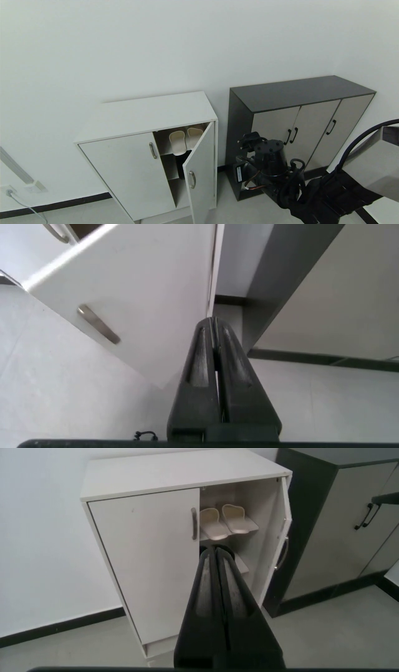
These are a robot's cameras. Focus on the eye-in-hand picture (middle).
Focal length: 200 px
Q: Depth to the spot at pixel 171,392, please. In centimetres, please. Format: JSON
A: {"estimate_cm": 96.6}
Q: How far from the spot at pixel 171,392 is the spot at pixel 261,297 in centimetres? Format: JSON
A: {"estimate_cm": 58.6}
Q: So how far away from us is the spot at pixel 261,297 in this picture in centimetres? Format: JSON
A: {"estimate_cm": 77.7}
